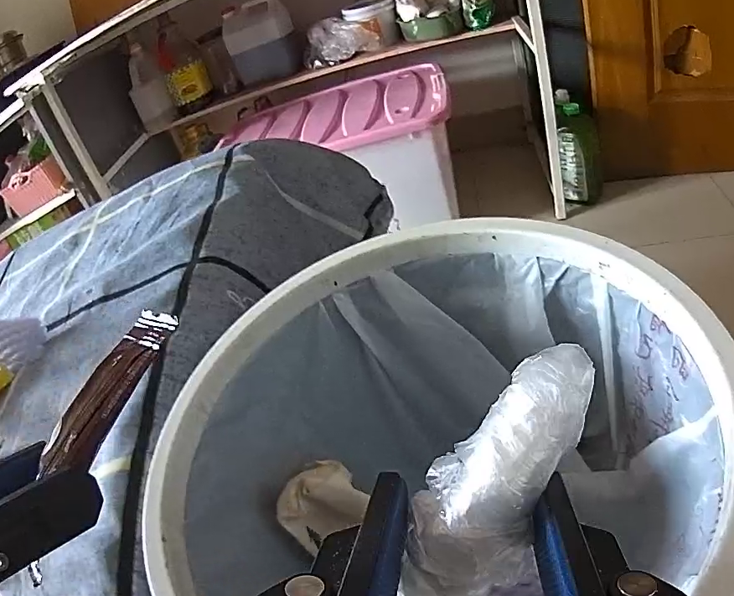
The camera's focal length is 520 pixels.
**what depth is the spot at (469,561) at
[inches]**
about 3.8 inches

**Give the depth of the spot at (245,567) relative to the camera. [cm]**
about 20.4 centimeters

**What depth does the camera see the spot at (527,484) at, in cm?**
about 9.6 centimeters

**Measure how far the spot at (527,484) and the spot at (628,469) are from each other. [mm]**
about 185 millimeters

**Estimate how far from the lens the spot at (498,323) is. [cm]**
about 27.1 centimeters

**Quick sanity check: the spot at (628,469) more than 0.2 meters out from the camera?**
yep

